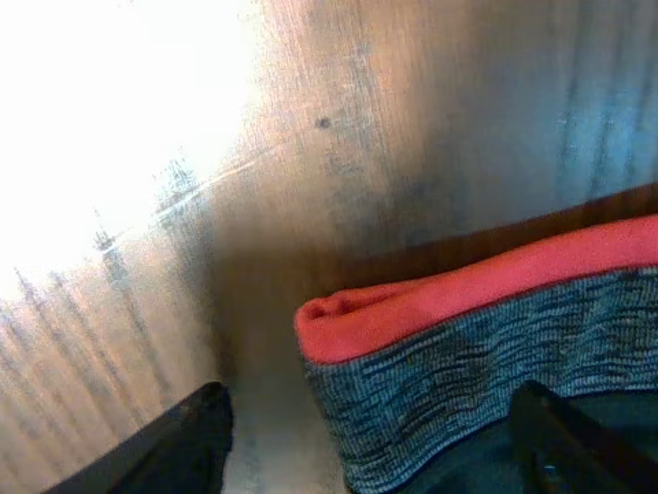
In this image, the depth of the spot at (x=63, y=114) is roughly 3 in.
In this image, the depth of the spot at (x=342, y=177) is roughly 3 in.
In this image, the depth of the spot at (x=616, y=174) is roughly 3 in.
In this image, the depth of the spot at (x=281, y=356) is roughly 4 in.
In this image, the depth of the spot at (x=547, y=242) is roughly 3 in.
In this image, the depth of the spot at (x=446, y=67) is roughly 3 in.
